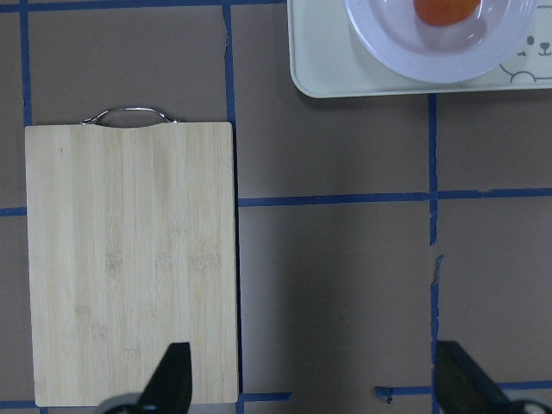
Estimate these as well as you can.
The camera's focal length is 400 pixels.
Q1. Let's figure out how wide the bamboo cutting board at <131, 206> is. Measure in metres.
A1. 0.242 metres.

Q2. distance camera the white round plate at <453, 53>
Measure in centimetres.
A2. 47.7 centimetres.

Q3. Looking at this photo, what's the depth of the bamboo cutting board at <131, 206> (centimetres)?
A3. 47.0 centimetres.

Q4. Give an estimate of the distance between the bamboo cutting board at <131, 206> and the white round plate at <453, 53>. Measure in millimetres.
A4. 423 millimetres.

